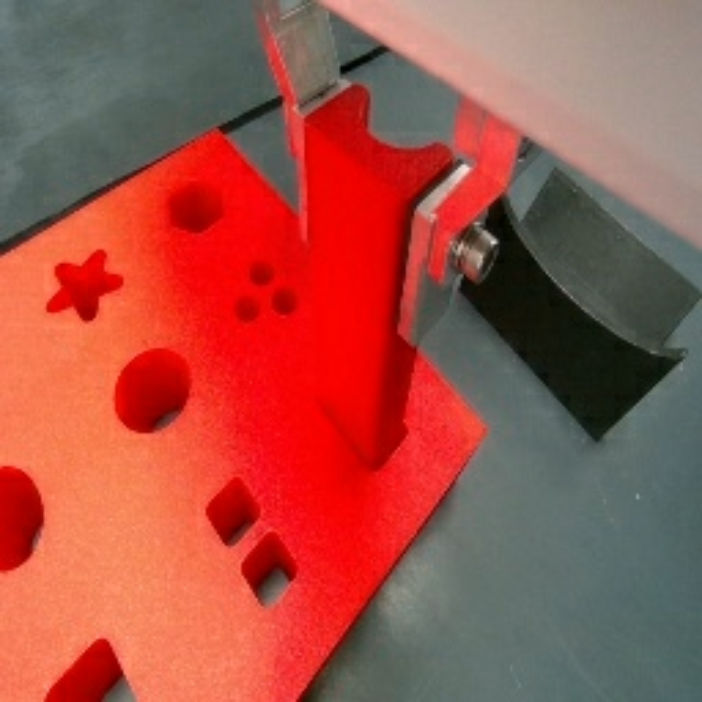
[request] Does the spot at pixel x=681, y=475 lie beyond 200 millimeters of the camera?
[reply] Yes
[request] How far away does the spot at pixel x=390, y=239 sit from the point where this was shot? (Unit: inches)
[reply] Approximately 4.6 inches
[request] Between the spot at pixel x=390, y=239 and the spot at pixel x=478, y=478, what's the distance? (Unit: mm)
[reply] Approximately 174 millimeters
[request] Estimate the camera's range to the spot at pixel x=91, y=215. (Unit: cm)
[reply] Approximately 24.9 centimeters
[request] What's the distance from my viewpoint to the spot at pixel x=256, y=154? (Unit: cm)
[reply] Approximately 35.8 centimeters
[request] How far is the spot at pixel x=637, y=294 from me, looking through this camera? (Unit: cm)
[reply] Approximately 30.4 centimeters
